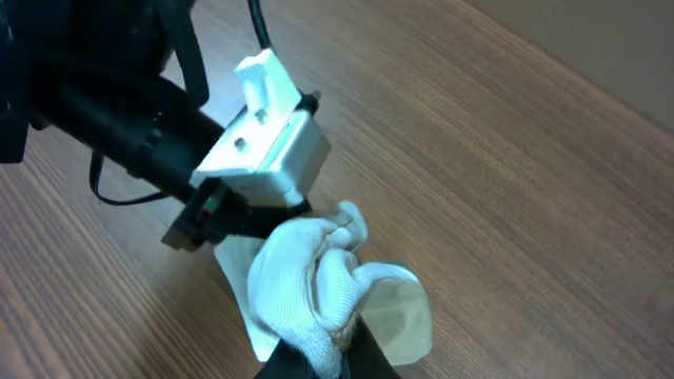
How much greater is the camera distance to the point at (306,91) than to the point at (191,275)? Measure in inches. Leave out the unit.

2.8

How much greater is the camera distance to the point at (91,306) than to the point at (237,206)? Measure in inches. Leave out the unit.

5.0

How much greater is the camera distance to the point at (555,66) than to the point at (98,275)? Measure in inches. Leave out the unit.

3.5

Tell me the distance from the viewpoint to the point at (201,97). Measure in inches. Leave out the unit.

8.0

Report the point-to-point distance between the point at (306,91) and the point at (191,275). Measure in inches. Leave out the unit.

9.3

